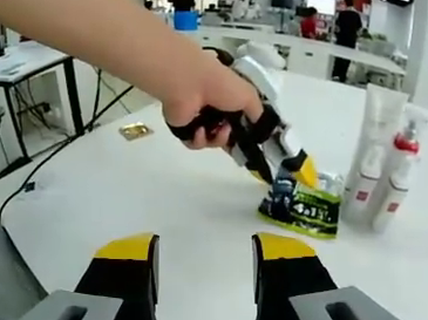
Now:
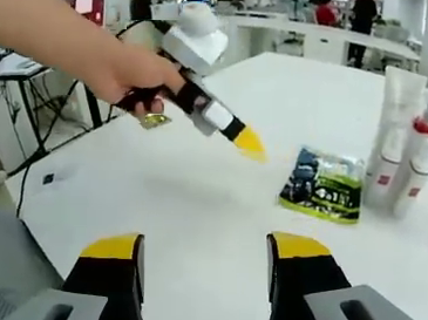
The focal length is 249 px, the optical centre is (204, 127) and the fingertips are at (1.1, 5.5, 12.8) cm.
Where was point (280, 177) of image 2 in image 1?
[259, 191]
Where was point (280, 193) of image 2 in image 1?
[259, 208]
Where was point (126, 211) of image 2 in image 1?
[108, 221]
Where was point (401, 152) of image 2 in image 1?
[380, 169]
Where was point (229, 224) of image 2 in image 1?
[208, 237]
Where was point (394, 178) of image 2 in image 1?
[373, 194]
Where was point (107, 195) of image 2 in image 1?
[90, 204]
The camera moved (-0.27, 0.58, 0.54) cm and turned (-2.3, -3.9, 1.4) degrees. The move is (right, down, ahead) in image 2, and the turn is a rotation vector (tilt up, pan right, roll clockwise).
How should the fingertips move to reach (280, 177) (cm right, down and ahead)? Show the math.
In image 1: (259, 191)
Lens distortion: small
With the camera's turn undone = (259, 191) rotated by (2.3, 3.9, -1.4) degrees = (278, 180)
Shift in y = 180 - 177 = 3 px, too small to triangulate
Depth by eye ≈ 36.4 cm
Right of the camera ≈ 11.8 cm
Down from the camera ≈ 7.7 cm
Offset = (right, down, depth) - fingertips = (11.8, 7.7, 36.4) - (1.1, 5.5, 12.8) = (10.7, 2.2, 23.6) cm
Would closing now pinch that exact spot? no
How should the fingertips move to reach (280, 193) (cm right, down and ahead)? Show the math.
In image 1: (259, 208)
Lens distortion: small
With the camera's turn undone = (259, 208) rotated by (2.3, 3.9, -1.4) degrees = (278, 197)
Shift in y = 197 - 193 = 4 px, too small to triangulate
Depth by eye ≈ 32.5 cm
Right of the camera ≈ 10.7 cm
Down from the camera ≈ 9.2 cm
Offset = (right, down, depth) - fingertips = (10.7, 9.2, 32.5) - (1.1, 5.5, 12.8) = (9.6, 3.7, 19.7) cm
Would closing now pinch that exact spot? no
